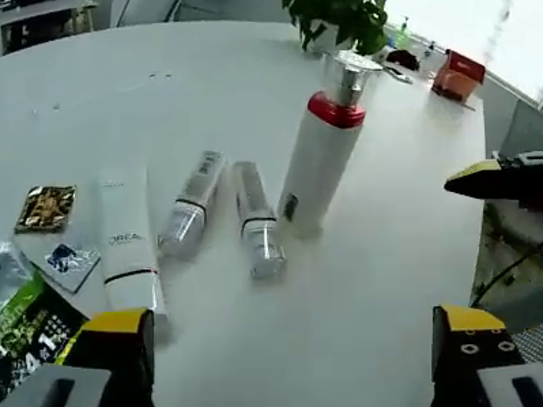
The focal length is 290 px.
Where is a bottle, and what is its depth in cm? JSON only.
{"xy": [332, 120], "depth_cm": 20.1}
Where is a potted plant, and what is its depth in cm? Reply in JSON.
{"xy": [338, 17], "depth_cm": 77.5}
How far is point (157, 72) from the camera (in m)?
0.512
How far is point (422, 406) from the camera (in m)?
0.156
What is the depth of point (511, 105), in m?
1.733
